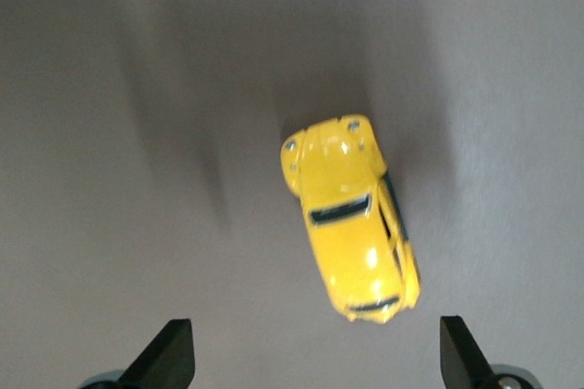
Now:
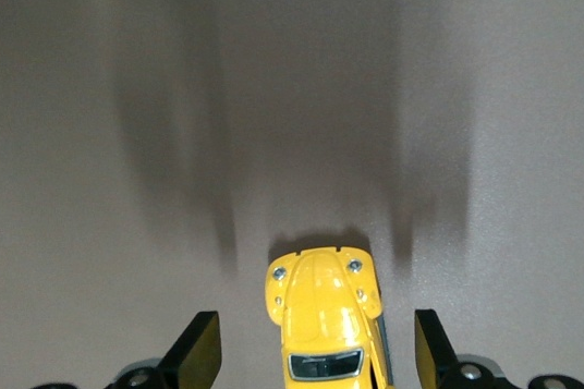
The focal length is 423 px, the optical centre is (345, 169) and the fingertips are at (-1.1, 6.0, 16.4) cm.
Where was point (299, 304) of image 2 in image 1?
[310, 167]
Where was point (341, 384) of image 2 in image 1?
[356, 225]
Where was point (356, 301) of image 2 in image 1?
[359, 155]
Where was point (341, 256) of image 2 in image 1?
[342, 123]
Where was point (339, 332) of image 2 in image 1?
[348, 183]
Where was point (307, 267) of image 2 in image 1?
[314, 136]
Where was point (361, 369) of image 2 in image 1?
[370, 210]
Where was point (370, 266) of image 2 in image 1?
[367, 124]
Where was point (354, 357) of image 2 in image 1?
[364, 202]
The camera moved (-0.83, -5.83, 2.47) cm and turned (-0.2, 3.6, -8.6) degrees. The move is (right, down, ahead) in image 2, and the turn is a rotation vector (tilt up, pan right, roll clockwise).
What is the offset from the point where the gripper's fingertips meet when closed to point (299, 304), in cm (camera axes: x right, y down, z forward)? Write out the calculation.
In image 1: (310, 167)
Lens distortion: small
Corrected for the turn = (310, 167) rotated by (0.2, -3.6, 8.6) degrees = (284, 158)
Disparity in y = 158 − 304 = -146 px
Pixels from centre = 158 − 169 = -11 px
Depth = (focal length × move down − pixels from centre × move ahead) ÷ disparity = (423 × (-5.83) − (-11) × 2.47) ÷ (-146) = (-2466.09 − (-27.17)) ÷ (-146) = -2438.92 ÷ (-146) = 16.7 cm
Right of the camera = (x − centre x) × depth ÷ focal length = (299 − 345) × 16.7 ÷ 423 = -1.8 cm
Down from the camera = (y − centre y) × depth ÷ focal length = (304 − 169) × 16.7 ÷ 423 = 5.3 cm
From the fingertips = (right, down, depth) − fingertips = (-1.8, 5.3, 16.7) − (-1.1, 6.0, 16.4) = (-0.7, -0.7, 0.3) cm
Between the fingers? yes
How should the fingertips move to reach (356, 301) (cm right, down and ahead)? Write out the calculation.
In image 1: (359, 155)
Lens distortion: small
Corrected for the turn = (359, 155) rotated by (0.2, -3.6, 8.6) degrees = (335, 154)
Disparity in y = 154 − 301 = -147 px
Pixels from centre = 154 − 169 = -15 px
Depth = (focal length × move down − pixels from centre × move ahead) ÷ disparity = (423 × (-5.83) − (-15) × 2.47) ÷ (-147) = (-2466.09 − (-37.05)) ÷ (-147) = -2429.04 ÷ (-147) = 16.5 cm
Right of the camera = (x − centre x) × depth ÷ focal length = (356 − 345) × 16.5 ÷ 423 = 0.4 cm
Down from the camera = (y − centre y) × depth ÷ focal length = (301 − 169) × 16.5 ÷ 423 = 5.1 cm
From the fingertips = (right, down, depth) − fingertips = (0.4, 5.1, 16.5) − (-1.1, 6.0, 16.4) = (1.5, -0.9, 0.1) cm
Between the fingers? yes
